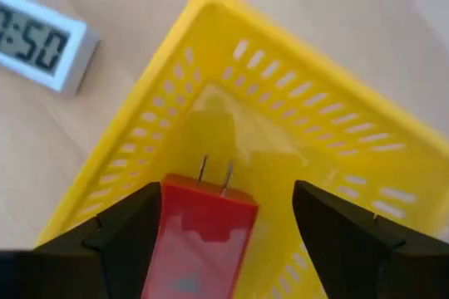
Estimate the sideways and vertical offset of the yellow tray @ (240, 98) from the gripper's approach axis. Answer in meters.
Right 0.008m, up 0.030m.
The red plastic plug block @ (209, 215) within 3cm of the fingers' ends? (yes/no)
Yes.
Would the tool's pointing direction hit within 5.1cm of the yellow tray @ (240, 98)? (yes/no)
Yes.
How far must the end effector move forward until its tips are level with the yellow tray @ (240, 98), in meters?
0.046m.
